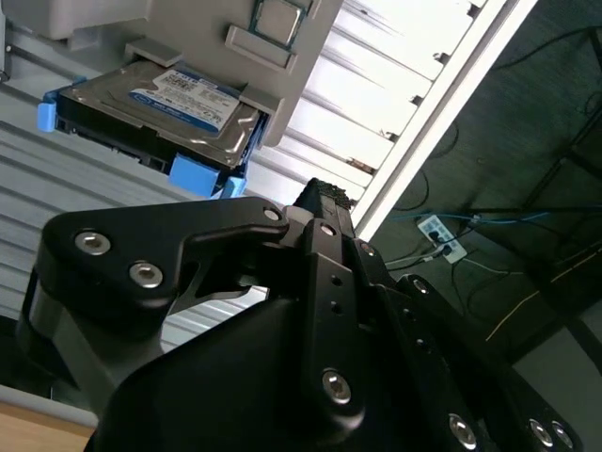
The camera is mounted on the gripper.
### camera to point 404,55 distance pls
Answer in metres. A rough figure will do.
about 0.32m

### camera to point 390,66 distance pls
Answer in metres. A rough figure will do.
about 0.33m

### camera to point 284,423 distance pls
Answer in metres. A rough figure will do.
about 0.06m

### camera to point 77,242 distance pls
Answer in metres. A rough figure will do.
about 0.07m

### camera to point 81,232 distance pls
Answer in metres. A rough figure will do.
about 0.07m

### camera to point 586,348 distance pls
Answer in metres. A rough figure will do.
about 1.08m

